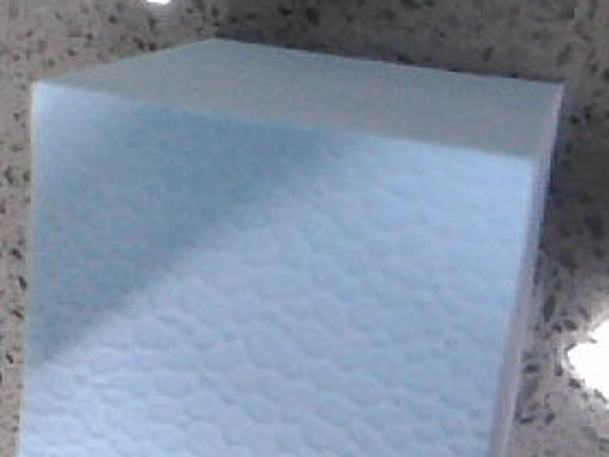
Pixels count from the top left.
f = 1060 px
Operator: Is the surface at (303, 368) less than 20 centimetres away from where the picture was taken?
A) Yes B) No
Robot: A)
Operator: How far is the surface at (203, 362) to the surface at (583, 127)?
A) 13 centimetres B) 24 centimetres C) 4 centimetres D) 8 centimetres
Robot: D)
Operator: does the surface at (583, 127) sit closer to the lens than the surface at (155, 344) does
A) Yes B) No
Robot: B)
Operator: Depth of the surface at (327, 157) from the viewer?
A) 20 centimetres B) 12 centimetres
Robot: B)
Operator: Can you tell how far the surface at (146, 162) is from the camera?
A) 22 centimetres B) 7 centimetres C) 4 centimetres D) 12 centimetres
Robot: D)
